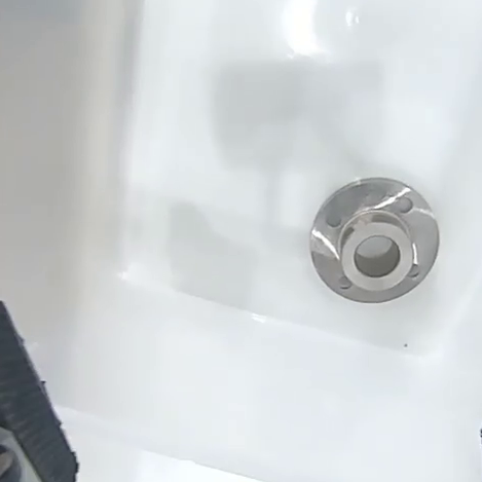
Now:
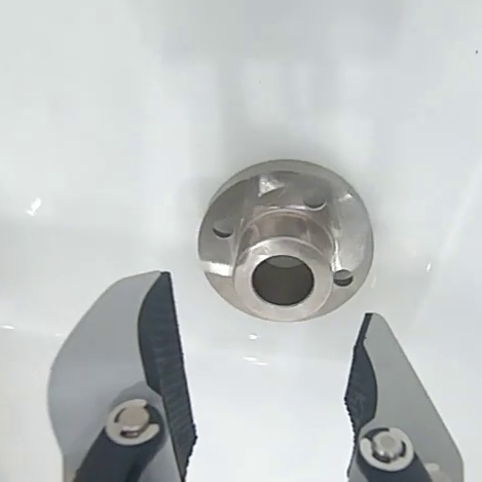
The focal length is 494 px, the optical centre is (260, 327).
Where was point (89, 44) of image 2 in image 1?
[274, 82]
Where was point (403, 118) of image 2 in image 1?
[469, 163]
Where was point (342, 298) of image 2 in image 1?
[408, 287]
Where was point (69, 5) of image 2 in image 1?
[268, 55]
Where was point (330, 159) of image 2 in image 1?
[418, 183]
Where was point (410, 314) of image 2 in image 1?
[452, 315]
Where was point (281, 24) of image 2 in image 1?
[402, 90]
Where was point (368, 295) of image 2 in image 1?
[424, 294]
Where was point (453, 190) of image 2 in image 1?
out of view
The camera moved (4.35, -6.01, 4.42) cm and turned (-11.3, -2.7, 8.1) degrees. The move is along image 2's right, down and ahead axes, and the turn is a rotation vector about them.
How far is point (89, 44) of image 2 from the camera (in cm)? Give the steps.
In image 1: (274, 82)
Lens distortion: too large to triangulate
Depth by eye ≈ 12.9 cm
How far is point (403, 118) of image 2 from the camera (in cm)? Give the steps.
In image 1: (469, 163)
Lens distortion: small
Corrected for the turn = (469, 163) rotated by (11.3, 2.7, -8.1) degrees = (484, 6)
Parallax in y = 6 - 118 = -112 px
Pixels from centre = 6 - 327 = -321 px
Depth = (focal length * move down - pixels from centre * move ahead) / parallax = (494 * (-6.01) - (-321) * 4.42) / (-112) = (-2968.94 - (-1418.82)) / (-112) = -1550.12 / (-112) = 13.8 cm
